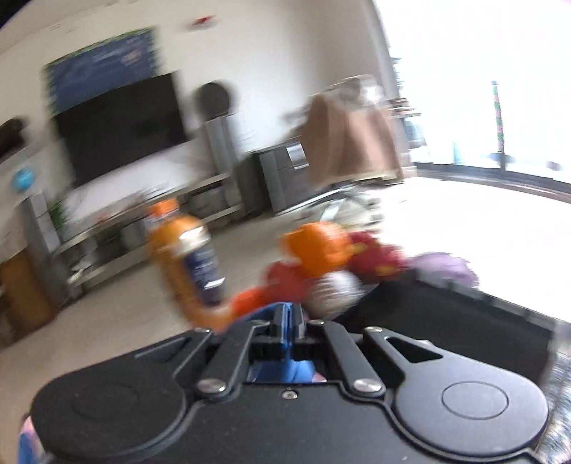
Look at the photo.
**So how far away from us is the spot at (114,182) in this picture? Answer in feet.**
5.9 ft

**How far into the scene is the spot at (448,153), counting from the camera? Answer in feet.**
6.4 ft

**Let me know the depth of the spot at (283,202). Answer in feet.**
7.3 ft

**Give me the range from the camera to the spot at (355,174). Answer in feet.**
4.5 ft

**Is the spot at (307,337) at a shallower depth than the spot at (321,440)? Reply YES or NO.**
NO

